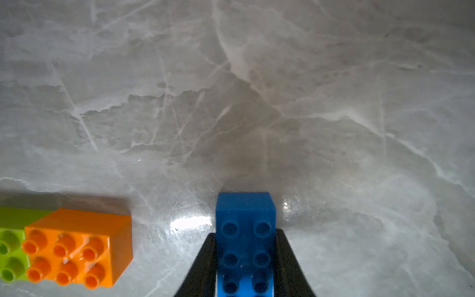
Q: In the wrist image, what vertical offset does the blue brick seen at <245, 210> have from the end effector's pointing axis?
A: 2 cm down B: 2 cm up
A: B: 2 cm up
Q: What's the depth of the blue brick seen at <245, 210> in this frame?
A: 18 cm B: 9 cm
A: B: 9 cm
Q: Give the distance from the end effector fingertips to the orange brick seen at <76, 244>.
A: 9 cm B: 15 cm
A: A: 9 cm
